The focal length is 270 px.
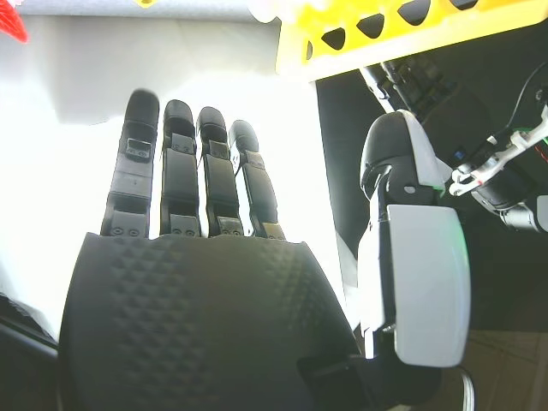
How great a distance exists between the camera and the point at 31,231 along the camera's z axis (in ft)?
1.13

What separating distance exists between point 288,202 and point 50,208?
1.266 feet

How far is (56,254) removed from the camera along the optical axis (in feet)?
1.16

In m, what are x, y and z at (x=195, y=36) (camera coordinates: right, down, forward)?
(-0.126, -0.275, 0.412)

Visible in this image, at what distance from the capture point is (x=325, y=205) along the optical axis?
2.018 feet

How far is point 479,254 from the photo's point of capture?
2.548 feet

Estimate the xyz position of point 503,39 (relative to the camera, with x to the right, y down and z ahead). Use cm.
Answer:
(44.6, -34.1, 50.4)

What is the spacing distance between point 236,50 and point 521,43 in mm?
544

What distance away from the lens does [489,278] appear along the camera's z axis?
31.22 inches

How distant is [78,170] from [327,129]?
0.47m

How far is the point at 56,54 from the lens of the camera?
0.33 metres

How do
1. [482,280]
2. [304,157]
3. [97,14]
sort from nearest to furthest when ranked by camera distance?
[97,14] → [304,157] → [482,280]

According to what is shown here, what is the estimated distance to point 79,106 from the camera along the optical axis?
0.35m

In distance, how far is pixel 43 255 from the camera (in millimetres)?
350

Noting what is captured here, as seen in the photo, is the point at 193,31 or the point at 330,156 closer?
the point at 193,31

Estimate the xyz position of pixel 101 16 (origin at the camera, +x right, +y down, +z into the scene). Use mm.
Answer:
(-227, -255, 336)

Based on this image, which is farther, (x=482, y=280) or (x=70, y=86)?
(x=482, y=280)

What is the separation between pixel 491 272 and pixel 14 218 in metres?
1.09

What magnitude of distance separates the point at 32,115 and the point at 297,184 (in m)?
0.43

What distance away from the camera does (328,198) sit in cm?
61.5

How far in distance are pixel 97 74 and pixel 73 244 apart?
0.23 m

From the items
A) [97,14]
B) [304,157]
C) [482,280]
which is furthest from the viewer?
[482,280]
